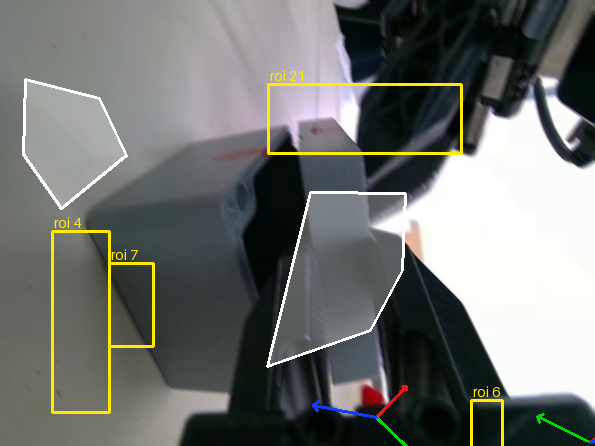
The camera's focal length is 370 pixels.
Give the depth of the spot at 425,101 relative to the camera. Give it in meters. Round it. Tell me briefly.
About 0.09 m.
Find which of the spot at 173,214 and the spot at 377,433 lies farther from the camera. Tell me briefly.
The spot at 173,214 is farther.
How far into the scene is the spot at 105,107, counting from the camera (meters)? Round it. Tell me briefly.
It's roughly 0.10 m from the lens.
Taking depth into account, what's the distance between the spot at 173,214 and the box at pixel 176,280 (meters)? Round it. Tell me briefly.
0.02 m
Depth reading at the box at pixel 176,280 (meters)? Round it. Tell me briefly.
Its depth is about 0.10 m.
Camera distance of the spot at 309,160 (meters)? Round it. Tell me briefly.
It's 0.09 m away.
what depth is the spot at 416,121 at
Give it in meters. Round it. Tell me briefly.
Roughly 0.10 m from the viewpoint.
